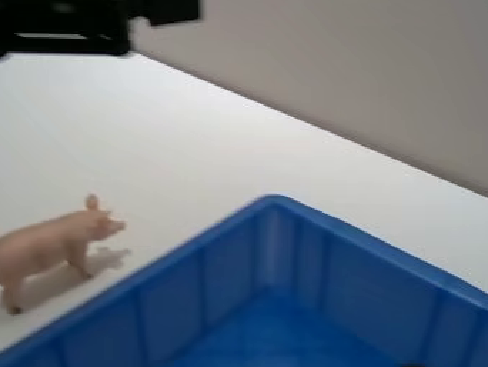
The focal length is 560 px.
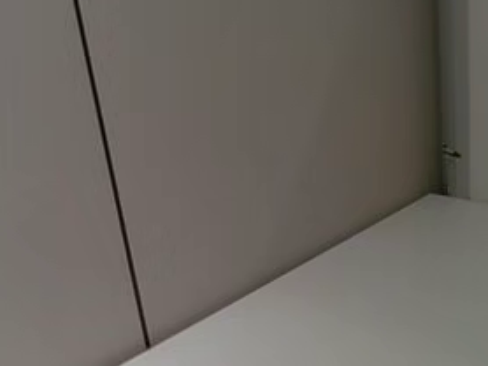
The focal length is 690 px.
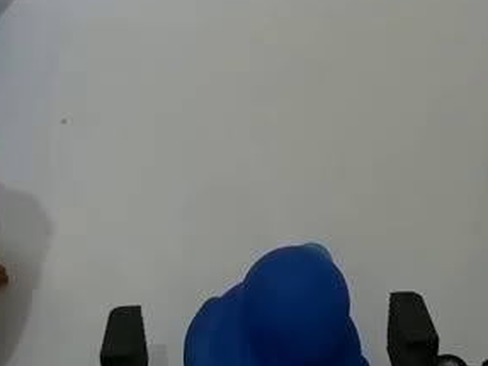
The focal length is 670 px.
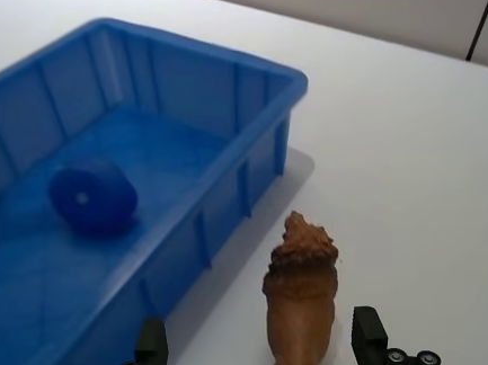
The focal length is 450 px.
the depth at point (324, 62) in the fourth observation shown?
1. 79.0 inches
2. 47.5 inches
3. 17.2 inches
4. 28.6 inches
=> 3
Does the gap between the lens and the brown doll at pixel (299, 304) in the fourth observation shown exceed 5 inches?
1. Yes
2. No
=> 1
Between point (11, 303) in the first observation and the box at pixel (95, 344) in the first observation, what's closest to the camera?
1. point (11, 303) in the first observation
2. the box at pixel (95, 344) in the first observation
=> 2
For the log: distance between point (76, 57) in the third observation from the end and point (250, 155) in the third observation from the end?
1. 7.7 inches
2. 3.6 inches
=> 1
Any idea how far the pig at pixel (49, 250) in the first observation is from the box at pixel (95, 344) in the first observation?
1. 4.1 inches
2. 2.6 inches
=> 1
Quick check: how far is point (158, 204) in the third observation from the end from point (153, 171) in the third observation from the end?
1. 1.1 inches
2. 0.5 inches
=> 1
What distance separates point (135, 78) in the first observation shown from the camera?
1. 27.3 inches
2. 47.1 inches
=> 1
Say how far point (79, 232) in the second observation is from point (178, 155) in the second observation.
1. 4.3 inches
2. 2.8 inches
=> 1
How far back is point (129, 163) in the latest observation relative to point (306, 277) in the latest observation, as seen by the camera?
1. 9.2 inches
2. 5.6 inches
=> 2
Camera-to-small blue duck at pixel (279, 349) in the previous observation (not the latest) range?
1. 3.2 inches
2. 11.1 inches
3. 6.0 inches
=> 3
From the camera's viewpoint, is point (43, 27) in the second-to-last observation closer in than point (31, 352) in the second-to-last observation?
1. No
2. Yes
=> 1
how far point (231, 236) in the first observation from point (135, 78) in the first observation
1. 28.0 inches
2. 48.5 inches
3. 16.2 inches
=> 3
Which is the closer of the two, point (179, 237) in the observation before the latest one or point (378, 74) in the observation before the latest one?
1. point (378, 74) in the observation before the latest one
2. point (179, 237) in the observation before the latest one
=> 2
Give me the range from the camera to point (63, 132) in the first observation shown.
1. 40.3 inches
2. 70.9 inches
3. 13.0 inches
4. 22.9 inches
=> 4
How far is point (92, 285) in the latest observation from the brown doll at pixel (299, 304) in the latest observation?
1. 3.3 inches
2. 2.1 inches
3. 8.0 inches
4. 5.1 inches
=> 4
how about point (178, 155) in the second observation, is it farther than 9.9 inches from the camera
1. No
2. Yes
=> 2
